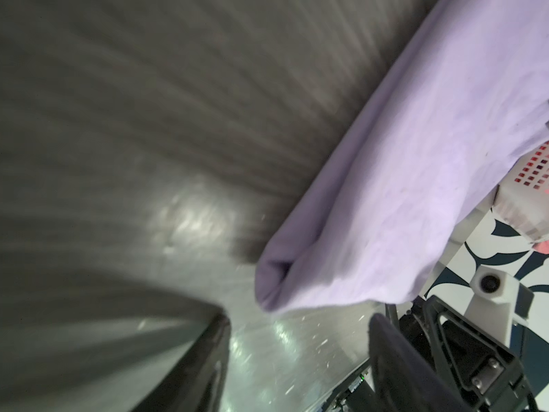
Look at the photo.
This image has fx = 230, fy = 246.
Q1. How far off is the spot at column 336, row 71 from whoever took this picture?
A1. 6.2 cm

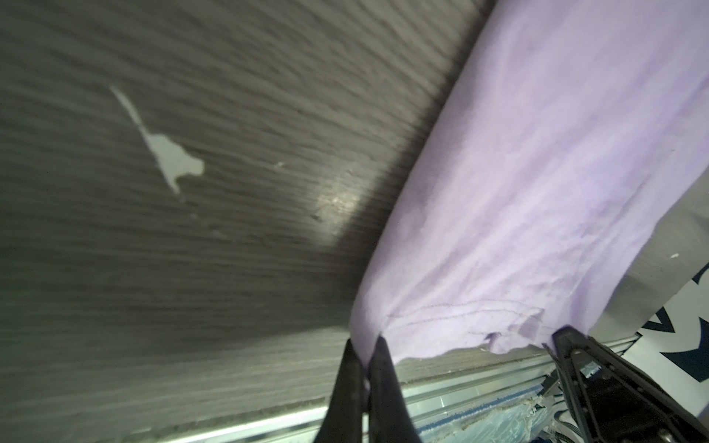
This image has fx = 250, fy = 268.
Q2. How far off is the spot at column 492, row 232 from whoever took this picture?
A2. 9.2 cm

